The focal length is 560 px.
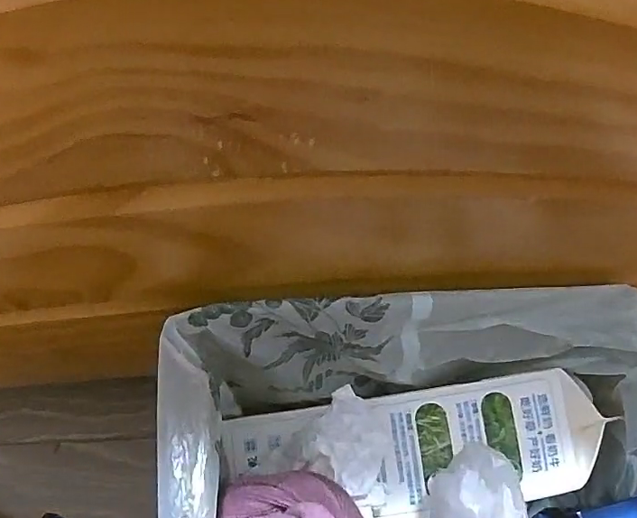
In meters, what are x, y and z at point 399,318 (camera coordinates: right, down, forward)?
(0.035, 0.025, 0.239)

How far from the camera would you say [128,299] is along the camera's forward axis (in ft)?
0.726

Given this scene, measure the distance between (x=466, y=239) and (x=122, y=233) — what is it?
125 mm

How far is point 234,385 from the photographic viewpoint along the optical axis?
0.258 meters

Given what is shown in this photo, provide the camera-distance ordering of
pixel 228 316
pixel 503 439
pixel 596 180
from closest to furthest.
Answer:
pixel 596 180
pixel 228 316
pixel 503 439

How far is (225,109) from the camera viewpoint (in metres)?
0.131

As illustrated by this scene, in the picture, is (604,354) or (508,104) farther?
(604,354)

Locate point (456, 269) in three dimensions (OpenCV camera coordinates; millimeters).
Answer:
(59, 3, 234)

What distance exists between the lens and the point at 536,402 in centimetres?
28.4

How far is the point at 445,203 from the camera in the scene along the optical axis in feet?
0.603

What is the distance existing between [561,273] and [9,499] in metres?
0.387

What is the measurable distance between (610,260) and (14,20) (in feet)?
0.817

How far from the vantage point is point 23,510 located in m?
0.327

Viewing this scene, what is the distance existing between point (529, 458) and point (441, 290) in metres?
0.108

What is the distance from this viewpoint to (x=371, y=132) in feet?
0.478

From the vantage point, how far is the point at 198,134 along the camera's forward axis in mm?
138

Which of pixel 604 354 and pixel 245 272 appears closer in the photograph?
pixel 245 272

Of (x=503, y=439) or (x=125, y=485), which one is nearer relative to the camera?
(x=503, y=439)

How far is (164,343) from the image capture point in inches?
8.48

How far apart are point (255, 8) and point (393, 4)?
0.028 m

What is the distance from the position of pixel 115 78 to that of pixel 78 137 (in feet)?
0.075

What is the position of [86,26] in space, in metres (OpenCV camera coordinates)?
(-0.046, -0.050, 0.100)

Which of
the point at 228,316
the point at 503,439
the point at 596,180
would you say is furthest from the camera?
the point at 503,439
